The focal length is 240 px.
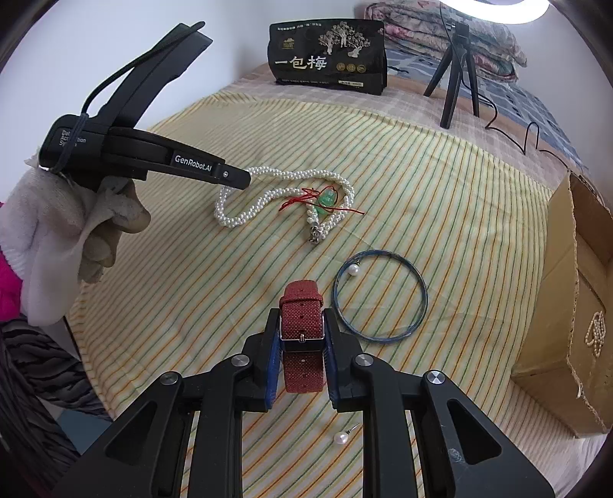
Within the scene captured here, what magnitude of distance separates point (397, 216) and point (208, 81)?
0.520 meters

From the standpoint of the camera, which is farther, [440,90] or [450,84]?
[440,90]

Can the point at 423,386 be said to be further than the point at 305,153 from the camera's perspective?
No

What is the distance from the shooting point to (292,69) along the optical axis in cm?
36.6

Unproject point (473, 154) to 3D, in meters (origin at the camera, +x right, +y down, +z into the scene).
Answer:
(0.225, -0.132, 0.228)

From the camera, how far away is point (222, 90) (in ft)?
1.435

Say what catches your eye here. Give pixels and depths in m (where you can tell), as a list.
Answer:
- red watch strap (300, 325): 0.101 m
- blue bangle (383, 297)

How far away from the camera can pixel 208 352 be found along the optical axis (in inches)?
6.05

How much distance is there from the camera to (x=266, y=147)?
26.7cm

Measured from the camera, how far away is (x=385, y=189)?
20.9 cm

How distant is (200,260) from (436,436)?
7.98 inches

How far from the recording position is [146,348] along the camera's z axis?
15.8cm

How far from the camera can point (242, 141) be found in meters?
0.281

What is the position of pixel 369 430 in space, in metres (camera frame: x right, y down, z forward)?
(0.018, 0.047, 0.048)

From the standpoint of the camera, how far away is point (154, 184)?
267 millimetres

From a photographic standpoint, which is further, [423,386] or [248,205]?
[248,205]

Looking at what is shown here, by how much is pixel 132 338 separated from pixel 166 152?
16.3 cm

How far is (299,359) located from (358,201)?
15.2cm
